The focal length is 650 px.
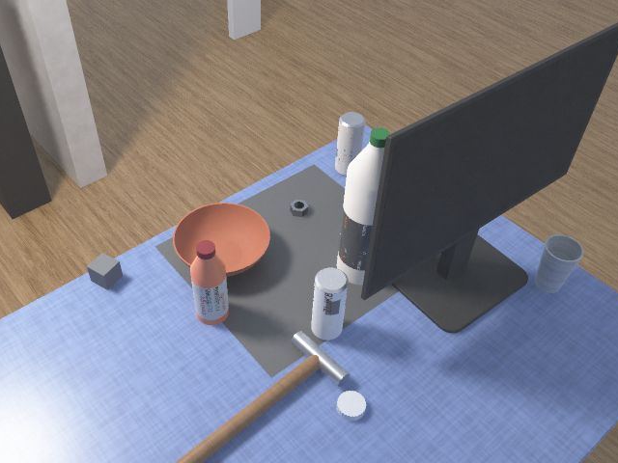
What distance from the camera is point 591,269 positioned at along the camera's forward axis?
2.165m

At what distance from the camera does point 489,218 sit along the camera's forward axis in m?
1.125

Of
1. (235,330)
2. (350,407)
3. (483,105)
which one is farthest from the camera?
(235,330)

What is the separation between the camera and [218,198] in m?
2.327

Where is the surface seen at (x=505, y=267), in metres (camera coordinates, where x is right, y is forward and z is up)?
(0.364, 1.227, -0.067)

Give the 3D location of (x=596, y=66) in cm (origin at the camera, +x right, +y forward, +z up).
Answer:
(44.5, 102.9, 25.7)

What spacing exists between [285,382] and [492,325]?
38.5 centimetres

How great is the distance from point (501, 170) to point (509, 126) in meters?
0.094

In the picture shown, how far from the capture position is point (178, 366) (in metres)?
1.059

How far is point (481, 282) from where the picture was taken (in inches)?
47.24

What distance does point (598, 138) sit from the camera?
2.662m

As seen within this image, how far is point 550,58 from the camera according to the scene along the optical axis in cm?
92.3

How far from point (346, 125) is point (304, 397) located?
558 mm

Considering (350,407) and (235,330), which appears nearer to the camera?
(350,407)

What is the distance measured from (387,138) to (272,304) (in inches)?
18.41

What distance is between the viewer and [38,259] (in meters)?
2.088

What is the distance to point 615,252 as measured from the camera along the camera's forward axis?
7.299 ft

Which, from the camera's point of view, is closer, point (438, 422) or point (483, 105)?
point (483, 105)

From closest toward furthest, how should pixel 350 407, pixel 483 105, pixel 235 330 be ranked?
1. pixel 483 105
2. pixel 350 407
3. pixel 235 330

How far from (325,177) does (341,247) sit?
0.277 metres

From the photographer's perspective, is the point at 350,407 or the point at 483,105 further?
the point at 350,407

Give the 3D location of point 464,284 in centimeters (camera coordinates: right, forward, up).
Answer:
(28.2, 119.5, -9.5)

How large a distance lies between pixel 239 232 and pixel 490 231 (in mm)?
493
